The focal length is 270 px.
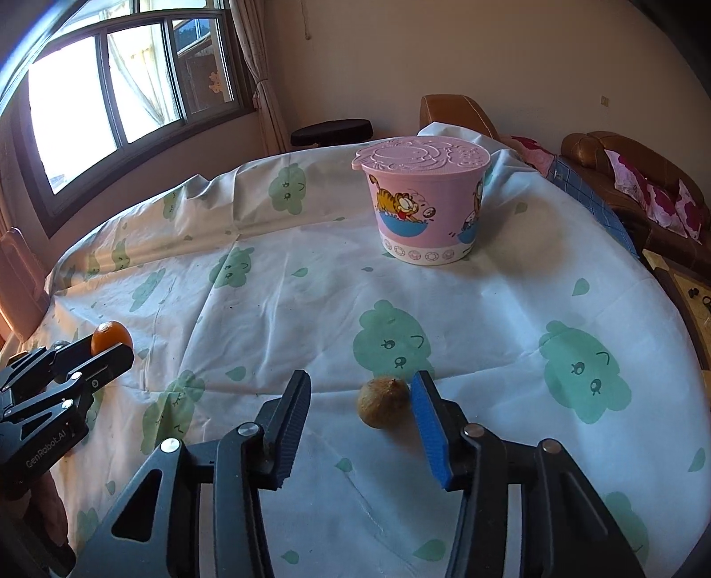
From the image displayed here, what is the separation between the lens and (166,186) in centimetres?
117.4

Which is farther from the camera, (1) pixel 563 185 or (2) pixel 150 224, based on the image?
(1) pixel 563 185

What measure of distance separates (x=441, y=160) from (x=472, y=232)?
6.3 cm

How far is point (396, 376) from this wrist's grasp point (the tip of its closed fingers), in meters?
0.026

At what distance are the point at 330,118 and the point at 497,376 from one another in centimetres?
246.0

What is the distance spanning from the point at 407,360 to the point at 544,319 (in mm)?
88

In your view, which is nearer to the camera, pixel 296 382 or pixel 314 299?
pixel 296 382

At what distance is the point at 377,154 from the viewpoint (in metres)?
0.185

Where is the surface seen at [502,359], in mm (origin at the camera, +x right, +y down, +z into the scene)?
(83, 31, 141)

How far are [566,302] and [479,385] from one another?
7.7cm

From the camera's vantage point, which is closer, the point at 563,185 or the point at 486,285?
the point at 486,285

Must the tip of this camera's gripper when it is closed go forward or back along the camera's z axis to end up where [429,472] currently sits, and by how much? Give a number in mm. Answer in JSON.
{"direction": "back", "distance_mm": 22}

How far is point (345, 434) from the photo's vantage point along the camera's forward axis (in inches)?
5.01

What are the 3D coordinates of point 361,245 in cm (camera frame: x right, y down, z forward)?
(0.3, -5.4, 23.8)

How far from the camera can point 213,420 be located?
0.440ft

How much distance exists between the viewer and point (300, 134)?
64.75 inches

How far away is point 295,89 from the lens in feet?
5.784

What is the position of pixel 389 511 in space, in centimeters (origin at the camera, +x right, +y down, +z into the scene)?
(1.4, 9.3, 9.7)

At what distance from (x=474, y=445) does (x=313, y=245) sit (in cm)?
21.6

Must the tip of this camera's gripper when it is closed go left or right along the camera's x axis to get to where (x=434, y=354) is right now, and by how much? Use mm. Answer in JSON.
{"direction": "right", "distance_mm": 43}

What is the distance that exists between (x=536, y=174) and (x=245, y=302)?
290mm

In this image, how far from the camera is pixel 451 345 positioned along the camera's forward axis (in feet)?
0.510

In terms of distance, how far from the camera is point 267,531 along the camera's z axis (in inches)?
3.65

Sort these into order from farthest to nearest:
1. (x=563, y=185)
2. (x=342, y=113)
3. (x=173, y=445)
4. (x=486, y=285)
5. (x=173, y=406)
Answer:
(x=342, y=113)
(x=563, y=185)
(x=486, y=285)
(x=173, y=406)
(x=173, y=445)

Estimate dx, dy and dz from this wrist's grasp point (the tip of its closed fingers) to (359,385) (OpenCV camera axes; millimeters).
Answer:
(0, 7, 17)

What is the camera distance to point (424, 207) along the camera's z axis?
6.70 inches

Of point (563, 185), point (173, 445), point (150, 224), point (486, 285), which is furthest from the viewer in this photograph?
point (563, 185)
